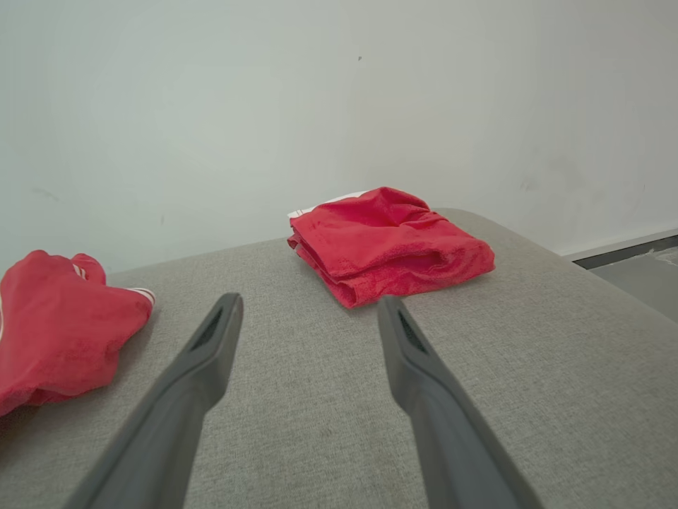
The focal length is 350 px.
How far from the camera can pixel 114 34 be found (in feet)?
1.459

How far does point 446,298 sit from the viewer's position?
0.288 meters

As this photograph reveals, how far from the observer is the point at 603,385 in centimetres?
21.3

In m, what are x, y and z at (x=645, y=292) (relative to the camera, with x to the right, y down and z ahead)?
(0.721, 0.089, 0.854)

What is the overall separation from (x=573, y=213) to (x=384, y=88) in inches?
21.28

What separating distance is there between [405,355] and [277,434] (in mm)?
143

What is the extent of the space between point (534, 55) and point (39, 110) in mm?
785

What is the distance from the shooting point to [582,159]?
0.738 m

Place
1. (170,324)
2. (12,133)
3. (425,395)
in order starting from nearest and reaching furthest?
(425,395) → (170,324) → (12,133)

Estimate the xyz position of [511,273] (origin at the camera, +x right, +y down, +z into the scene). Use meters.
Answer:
(0.152, 0.018, 0.322)

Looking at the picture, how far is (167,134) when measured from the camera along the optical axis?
1.690 ft

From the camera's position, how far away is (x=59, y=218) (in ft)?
1.713

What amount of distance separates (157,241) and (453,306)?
0.509 meters

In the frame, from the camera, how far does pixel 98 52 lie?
0.448m

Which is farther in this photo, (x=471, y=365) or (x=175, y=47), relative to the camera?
(x=175, y=47)

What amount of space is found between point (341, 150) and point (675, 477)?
0.537 m

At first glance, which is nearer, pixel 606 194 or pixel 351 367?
pixel 351 367

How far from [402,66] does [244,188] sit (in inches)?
12.75

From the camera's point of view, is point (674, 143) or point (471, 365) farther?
point (674, 143)

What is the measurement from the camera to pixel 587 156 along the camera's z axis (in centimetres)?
73.8

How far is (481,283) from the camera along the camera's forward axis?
1.007 feet

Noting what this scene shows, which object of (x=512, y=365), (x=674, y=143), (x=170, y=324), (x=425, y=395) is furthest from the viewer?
(x=674, y=143)

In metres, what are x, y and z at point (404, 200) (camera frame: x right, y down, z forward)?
(0.066, -0.056, 0.368)
